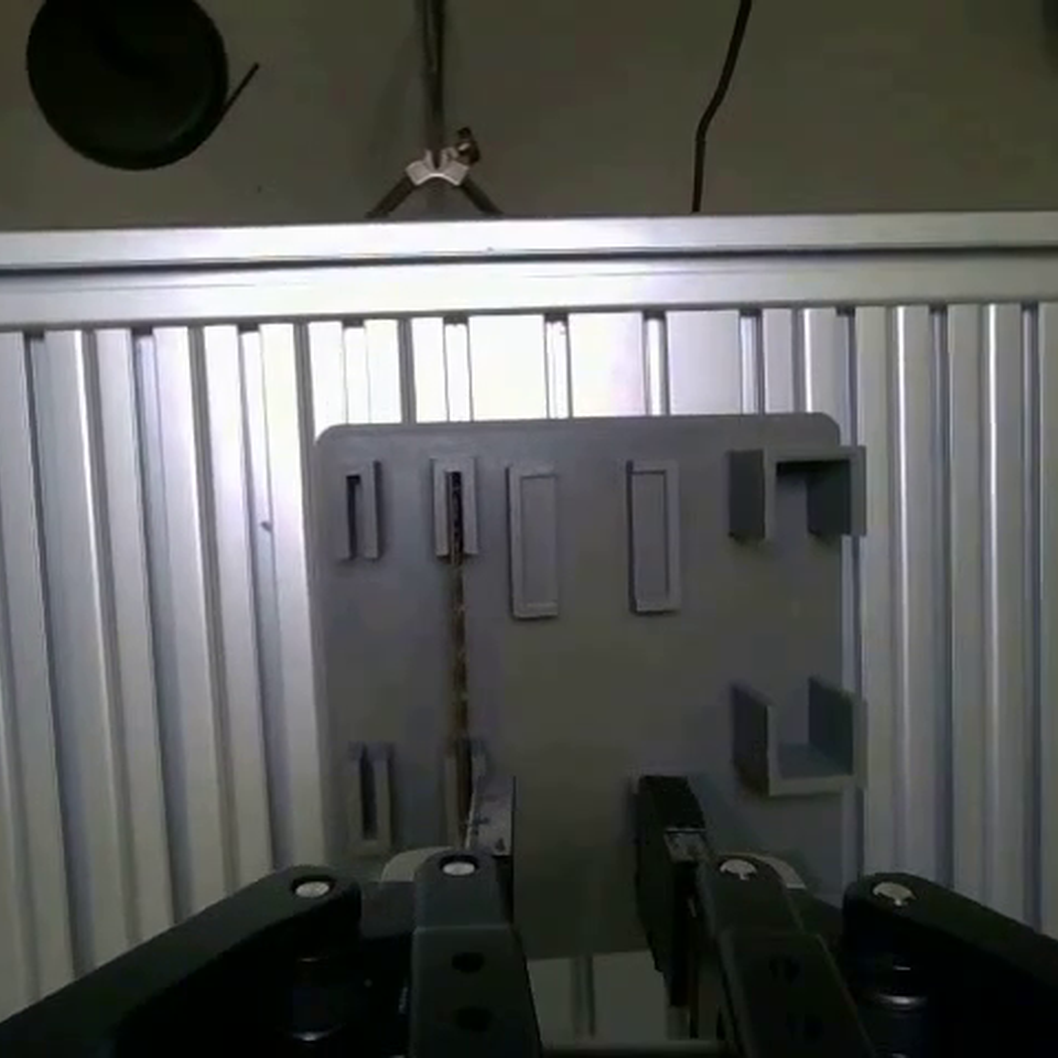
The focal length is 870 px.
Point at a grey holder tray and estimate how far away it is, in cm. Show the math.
Location: (653, 574)
Edge pixels: (586, 422), (602, 949)
Size in the image = √((602 − 586)² + (949 − 422)²) = 527 px
Physical size ≈ 21.3 cm
Distance from the camera = focal length × physical size / size in the image = 870 × 21.3 / 527 = 35.2 cm
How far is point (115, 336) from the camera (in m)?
0.327
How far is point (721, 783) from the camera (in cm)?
35.1
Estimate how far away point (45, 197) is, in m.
1.081
